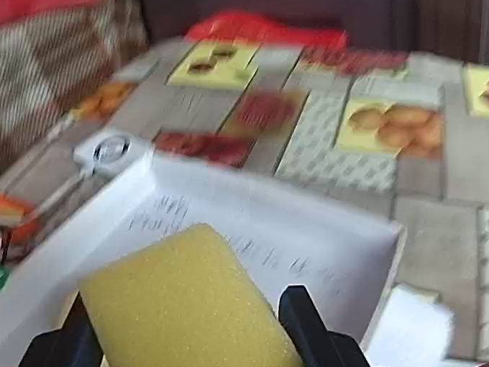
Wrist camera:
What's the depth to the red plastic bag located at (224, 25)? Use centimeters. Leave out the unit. 91.5
